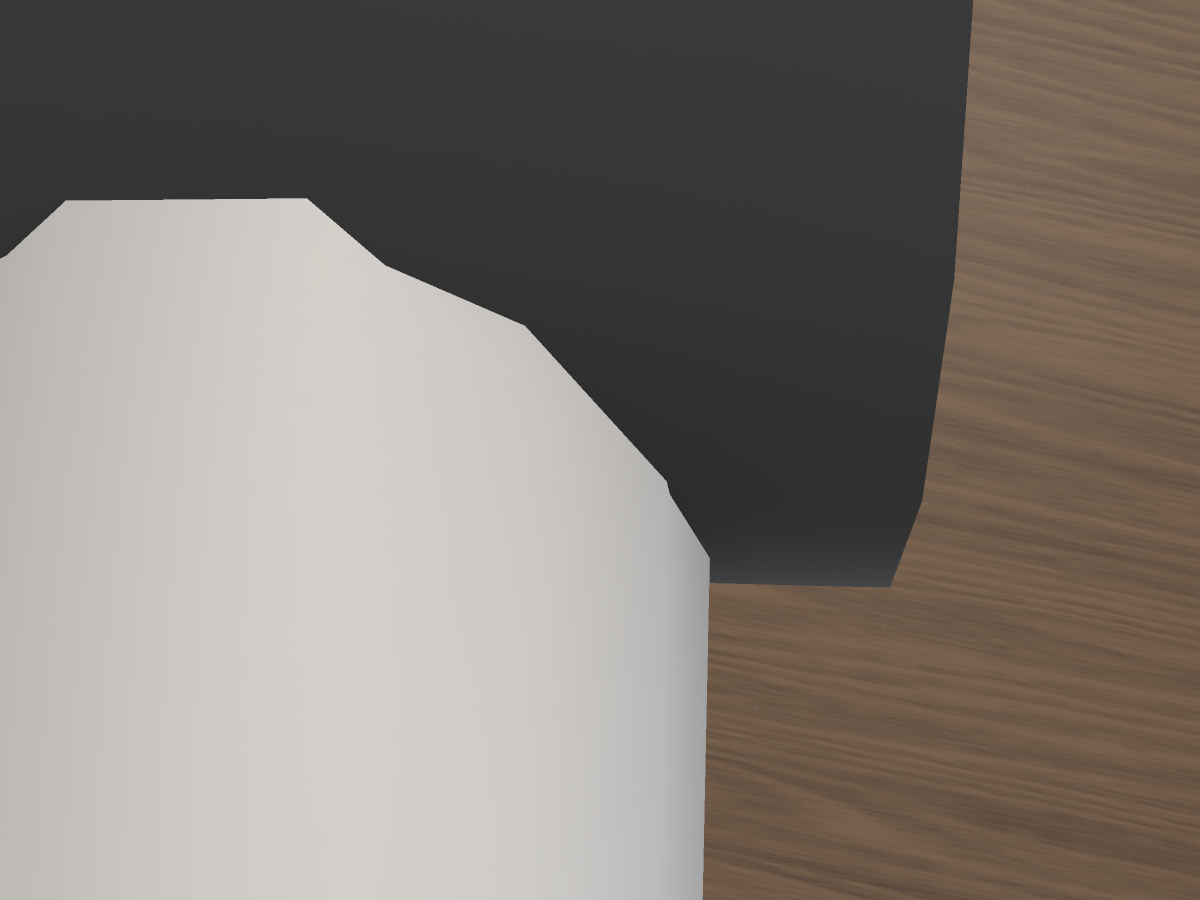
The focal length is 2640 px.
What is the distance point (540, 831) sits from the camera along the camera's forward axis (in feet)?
0.661

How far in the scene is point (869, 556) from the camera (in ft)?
0.771

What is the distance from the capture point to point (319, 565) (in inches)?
7.74

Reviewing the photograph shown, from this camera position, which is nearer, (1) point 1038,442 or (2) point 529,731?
(2) point 529,731

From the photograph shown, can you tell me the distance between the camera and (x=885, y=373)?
0.211m

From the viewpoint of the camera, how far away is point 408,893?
19.4 centimetres

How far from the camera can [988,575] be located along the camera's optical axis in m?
1.352

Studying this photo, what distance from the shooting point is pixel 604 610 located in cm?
21.1

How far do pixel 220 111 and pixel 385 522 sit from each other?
0.034 meters

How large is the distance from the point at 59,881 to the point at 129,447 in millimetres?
32

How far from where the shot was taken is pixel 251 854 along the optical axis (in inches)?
7.48

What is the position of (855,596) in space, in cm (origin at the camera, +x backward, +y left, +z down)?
(-135.0, -13.1, 7.5)

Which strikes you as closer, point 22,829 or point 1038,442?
point 22,829

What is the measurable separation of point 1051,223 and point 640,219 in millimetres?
1203

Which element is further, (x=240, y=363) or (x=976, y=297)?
(x=976, y=297)

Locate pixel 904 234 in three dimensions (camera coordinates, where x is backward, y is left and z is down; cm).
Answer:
(-20.3, -2.3, -1.7)

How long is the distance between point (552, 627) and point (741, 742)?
114.4 centimetres

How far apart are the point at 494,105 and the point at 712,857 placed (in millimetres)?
1156

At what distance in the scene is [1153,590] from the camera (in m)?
1.351

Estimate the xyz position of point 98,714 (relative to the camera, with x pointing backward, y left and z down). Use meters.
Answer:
(-0.193, 0.037, 0.019)

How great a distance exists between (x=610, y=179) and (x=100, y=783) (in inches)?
2.33
